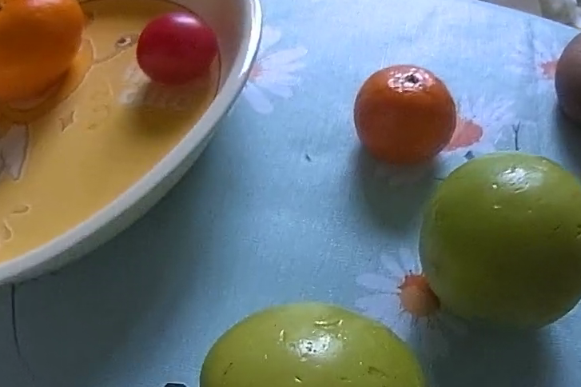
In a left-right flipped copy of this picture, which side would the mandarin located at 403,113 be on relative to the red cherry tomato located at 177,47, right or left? Left
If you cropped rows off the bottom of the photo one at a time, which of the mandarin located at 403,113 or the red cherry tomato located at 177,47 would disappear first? The mandarin
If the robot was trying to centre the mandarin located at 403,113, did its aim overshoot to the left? Yes
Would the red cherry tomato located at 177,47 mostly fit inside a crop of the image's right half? No
